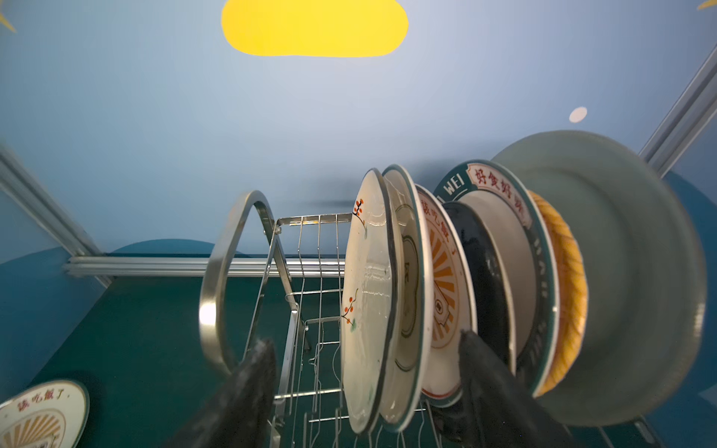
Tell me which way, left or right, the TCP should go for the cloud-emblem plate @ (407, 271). right
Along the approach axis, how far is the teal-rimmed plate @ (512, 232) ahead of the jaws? 9.9 cm
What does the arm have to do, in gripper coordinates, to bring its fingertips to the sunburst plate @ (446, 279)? right: 6.5 cm, then down: 4.0 cm, then forward: 8.0 cm
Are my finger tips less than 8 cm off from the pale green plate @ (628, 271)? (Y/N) N
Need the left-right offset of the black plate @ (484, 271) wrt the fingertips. right: 8.0 cm
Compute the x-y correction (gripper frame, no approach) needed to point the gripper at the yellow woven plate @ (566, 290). right: 14.1 cm, then down: 3.7 cm
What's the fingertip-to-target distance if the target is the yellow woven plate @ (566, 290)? 15.9 cm
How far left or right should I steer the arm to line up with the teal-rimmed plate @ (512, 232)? right: 11.7 cm
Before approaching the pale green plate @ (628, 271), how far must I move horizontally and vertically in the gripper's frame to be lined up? right: 17.4 cm, then down: 2.1 cm
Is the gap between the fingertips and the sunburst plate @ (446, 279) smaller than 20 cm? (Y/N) Y
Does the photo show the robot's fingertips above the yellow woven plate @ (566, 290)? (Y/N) N
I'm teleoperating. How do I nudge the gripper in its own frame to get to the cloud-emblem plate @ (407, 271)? right: 3.3 cm, then down: 2.2 cm, then forward: 6.6 cm
